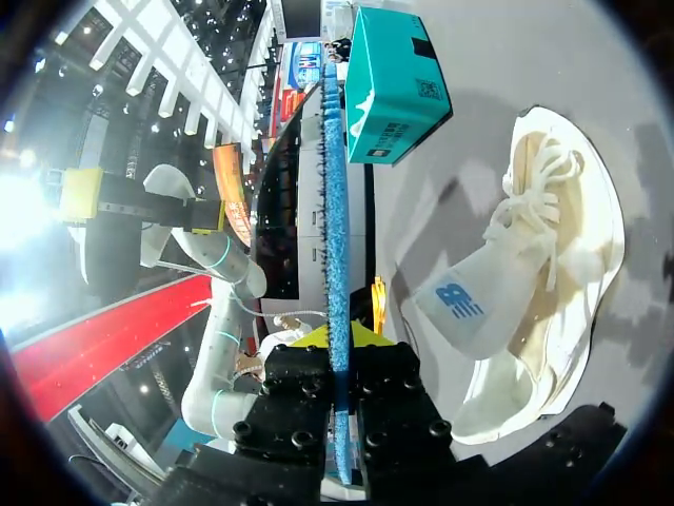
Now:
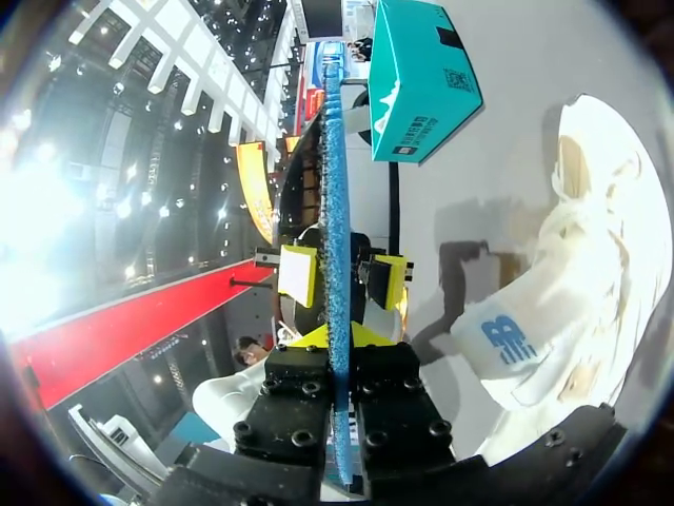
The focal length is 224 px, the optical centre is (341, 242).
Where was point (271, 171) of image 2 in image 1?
[246, 173]
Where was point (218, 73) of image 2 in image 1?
[195, 74]
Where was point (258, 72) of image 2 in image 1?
[235, 73]
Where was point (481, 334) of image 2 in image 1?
[436, 297]
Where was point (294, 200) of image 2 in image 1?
[270, 202]
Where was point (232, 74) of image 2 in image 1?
[209, 75]
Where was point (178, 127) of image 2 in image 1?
[155, 129]
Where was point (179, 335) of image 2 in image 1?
[162, 343]
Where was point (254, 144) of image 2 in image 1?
[230, 146]
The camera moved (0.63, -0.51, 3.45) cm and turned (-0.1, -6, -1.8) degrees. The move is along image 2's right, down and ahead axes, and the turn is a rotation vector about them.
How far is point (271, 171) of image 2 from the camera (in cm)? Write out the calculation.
Same point in image 1: (246, 173)
Lens distortion: too large to triangulate
Depth ≈ 653.3 cm
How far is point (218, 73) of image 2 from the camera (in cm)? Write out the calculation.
Same point in image 1: (195, 74)
Lens distortion: too large to triangulate
Depth ≈ 437.9 cm
